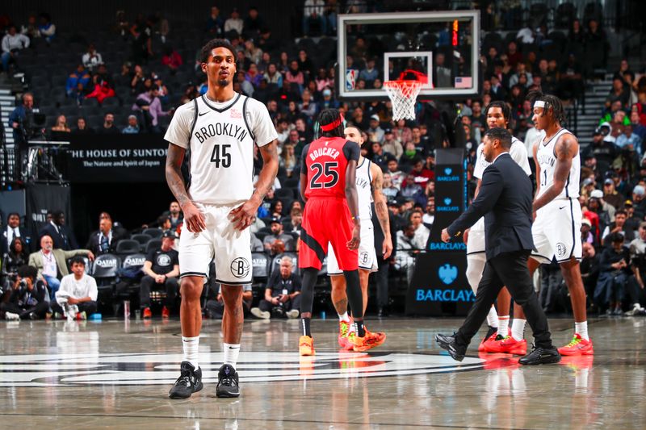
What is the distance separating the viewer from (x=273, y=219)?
17.8 meters

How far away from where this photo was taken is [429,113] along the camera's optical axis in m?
20.8

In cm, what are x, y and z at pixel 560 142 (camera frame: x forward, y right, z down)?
(837, 205, -63)

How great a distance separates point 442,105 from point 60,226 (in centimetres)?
724

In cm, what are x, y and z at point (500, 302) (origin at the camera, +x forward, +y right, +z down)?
(878, 161, 79)

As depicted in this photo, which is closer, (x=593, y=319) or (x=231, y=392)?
(x=231, y=392)

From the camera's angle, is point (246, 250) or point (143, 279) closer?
point (246, 250)

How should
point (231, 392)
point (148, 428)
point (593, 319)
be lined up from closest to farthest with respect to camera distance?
1. point (148, 428)
2. point (231, 392)
3. point (593, 319)

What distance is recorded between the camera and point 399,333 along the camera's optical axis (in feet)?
36.3

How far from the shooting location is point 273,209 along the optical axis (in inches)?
726

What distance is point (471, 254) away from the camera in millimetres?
8906

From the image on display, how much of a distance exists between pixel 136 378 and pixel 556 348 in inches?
140

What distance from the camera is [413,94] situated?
14.2 meters

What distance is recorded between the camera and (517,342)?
8492 mm

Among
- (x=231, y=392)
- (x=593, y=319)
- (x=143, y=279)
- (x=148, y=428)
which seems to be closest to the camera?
(x=148, y=428)

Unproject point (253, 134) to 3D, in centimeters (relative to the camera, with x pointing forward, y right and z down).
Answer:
(633, -45, -53)

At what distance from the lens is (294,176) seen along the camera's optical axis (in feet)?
65.6

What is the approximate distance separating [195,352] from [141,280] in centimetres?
1010

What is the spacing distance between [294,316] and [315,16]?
13.3 m

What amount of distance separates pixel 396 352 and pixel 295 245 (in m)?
7.69

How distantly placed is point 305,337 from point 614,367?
265 cm

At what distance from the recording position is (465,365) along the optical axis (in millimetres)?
7582

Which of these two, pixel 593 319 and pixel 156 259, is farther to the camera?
pixel 156 259
